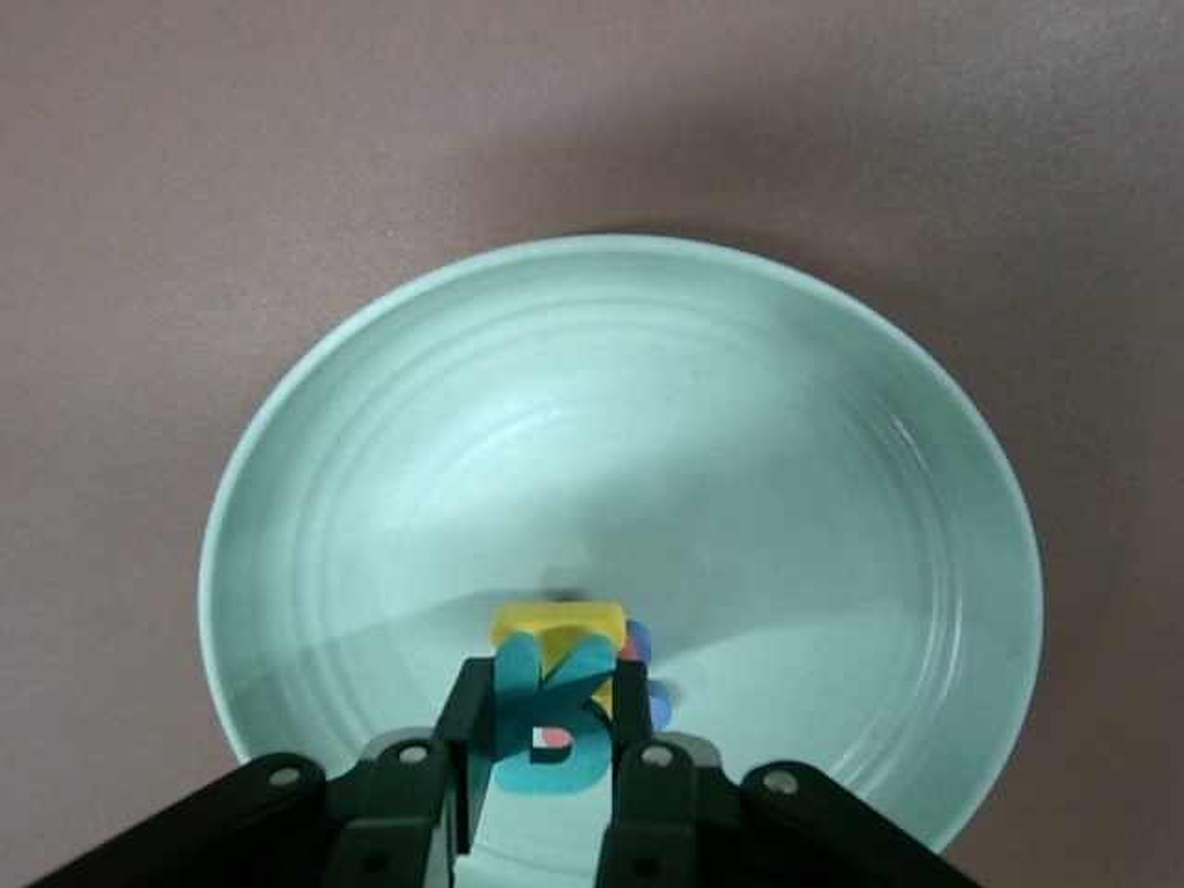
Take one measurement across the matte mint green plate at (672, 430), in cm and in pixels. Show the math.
Real span ≈ 18.3 cm
Opposite edges: (226, 472), (1038, 571)
Apparent span = √((1038 - 226)² + (571 - 472)²) = 818 px
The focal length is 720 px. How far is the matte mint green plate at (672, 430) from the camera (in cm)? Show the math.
Distance = focal length · real span / apparent span = 720 · 18.3 / 818 = 16.1 cm
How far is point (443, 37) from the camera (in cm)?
15.7
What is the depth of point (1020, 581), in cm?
16.2
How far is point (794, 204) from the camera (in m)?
0.165
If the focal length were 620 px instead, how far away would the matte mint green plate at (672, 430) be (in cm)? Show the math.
Distance = focal length · real span / apparent span = 620 · 18.3 / 818 = 13.9 cm
